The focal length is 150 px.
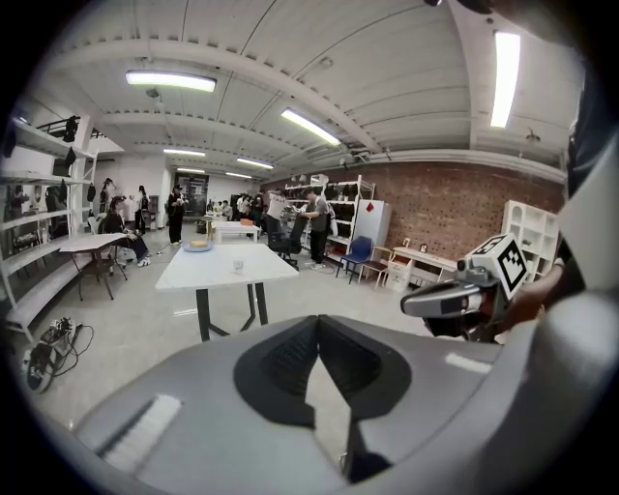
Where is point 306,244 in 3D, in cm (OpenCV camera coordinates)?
(-16.2, -5.5, 416.3)

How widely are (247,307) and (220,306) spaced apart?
30.5 cm

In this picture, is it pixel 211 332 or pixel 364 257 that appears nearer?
pixel 211 332

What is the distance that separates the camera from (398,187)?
2.700 meters

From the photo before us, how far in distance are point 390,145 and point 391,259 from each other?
2.534 meters

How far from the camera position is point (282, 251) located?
254.8cm

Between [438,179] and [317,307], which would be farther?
[438,179]

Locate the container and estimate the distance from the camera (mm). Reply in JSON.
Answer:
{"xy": [237, 266], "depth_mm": 690}

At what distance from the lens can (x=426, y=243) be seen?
2374 mm

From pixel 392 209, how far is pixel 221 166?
19.874 feet

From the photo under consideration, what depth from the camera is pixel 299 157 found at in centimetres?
426.3

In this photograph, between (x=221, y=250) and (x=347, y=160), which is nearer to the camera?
(x=221, y=250)

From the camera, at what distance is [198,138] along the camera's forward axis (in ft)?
9.621

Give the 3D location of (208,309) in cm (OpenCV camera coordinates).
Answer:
(-86.4, 53.6, 101.3)

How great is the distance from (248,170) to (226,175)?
0.883 metres

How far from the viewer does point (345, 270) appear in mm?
2942

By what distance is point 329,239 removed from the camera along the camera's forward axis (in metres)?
3.601

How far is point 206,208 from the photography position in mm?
4878
